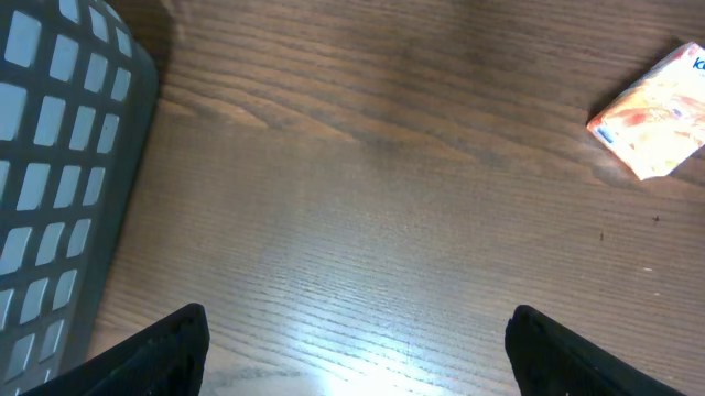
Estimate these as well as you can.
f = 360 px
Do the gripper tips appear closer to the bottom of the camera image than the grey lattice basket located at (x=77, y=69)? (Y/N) Y
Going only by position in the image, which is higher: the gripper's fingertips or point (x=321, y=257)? point (x=321, y=257)
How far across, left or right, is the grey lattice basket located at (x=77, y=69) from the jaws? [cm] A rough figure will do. 16cm left
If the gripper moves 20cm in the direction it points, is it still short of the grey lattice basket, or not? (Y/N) N
